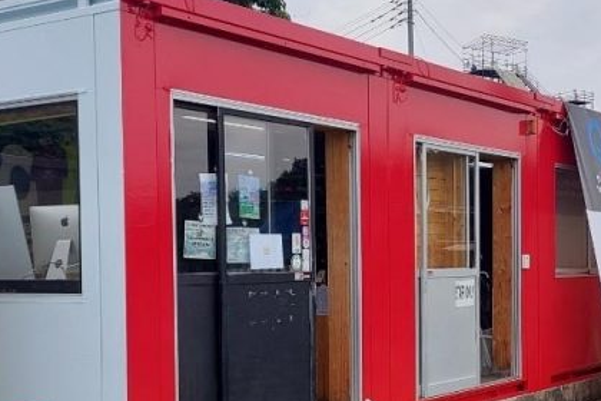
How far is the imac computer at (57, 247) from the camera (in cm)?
524.2
